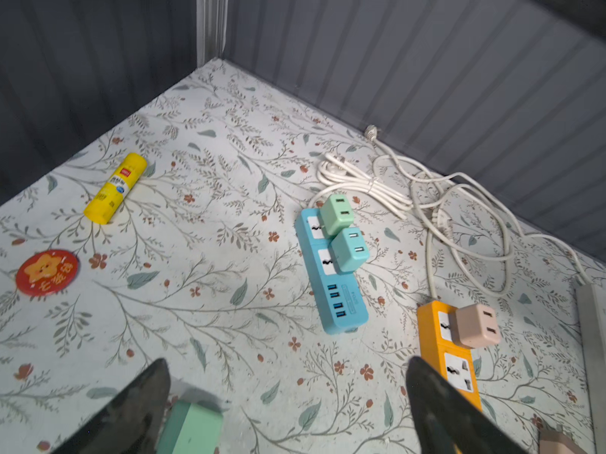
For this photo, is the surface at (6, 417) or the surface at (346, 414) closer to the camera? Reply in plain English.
The surface at (6, 417), by the look of it.
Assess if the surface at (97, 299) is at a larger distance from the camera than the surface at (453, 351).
Nope
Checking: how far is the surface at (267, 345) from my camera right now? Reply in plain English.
Roughly 28.7 centimetres from the viewpoint.
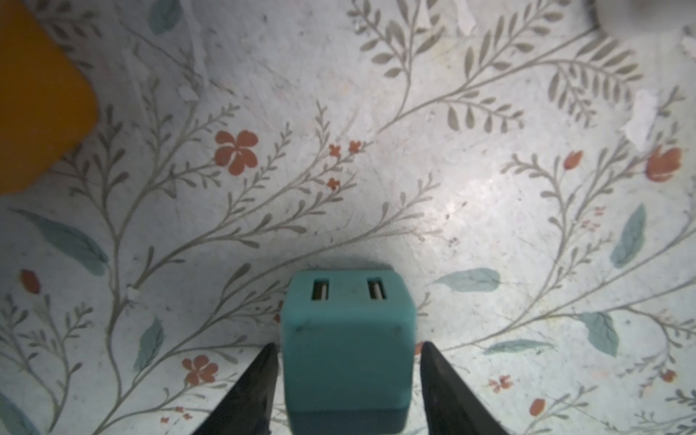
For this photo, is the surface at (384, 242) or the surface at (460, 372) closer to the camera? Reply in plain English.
The surface at (384, 242), by the look of it.
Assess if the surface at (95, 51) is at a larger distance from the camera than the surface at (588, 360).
Nope
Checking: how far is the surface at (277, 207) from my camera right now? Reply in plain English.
Roughly 8.4 centimetres from the viewpoint.
